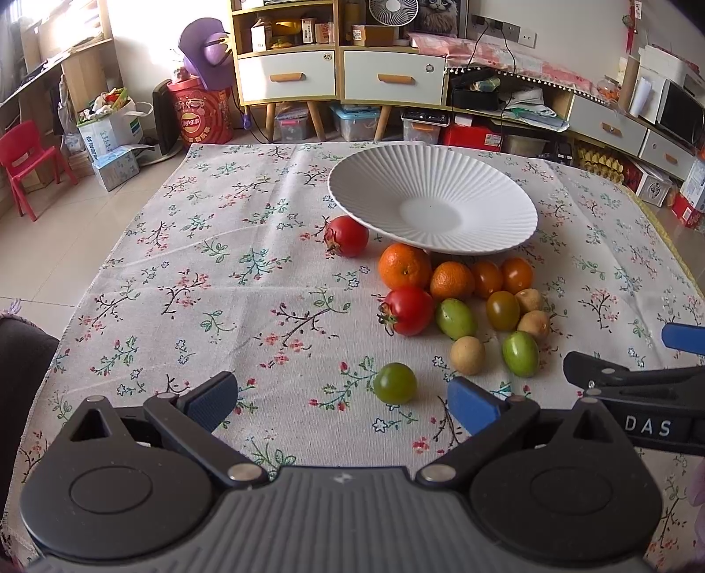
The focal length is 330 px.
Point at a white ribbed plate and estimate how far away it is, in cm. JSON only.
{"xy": [429, 198], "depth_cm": 34.6}
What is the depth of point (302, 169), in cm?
39.8
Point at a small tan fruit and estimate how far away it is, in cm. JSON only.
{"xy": [466, 351], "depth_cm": 21.1}
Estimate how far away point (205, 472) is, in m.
0.060
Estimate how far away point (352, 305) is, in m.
0.264
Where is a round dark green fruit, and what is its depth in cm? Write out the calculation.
Location: (395, 382)
Edge pixels: (372, 383), (416, 383)
Size in pixels = 416 - 372 = 44 px
True size: about 2.8 cm
Depth = focal length * true size / size in pixels = 330 * 2.8 / 44 = 21.0 cm
